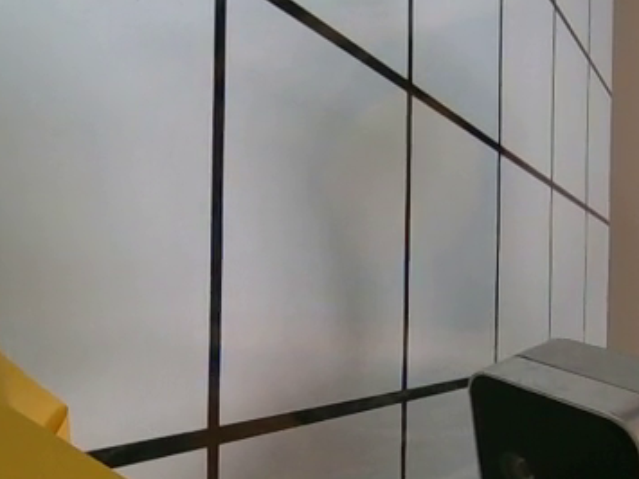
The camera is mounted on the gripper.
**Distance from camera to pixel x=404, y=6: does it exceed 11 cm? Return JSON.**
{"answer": true}

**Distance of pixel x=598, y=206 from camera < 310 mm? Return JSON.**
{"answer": false}

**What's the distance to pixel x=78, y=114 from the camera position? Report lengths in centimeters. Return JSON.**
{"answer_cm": 11.9}

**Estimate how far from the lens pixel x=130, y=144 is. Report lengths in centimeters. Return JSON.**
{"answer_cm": 12.9}

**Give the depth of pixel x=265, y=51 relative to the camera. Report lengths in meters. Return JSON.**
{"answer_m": 0.170}

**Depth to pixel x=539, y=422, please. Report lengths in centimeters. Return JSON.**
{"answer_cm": 13.5}

